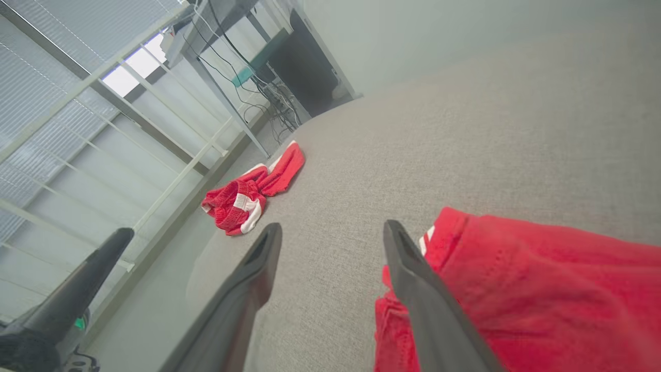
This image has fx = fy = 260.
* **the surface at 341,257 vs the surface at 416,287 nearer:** The surface at 416,287.
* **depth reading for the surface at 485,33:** 55.1 centimeters.
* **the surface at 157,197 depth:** 238.9 centimeters.
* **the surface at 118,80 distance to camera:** 201.0 centimeters.
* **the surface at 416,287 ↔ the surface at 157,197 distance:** 284.6 centimeters.
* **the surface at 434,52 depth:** 64.7 centimeters.
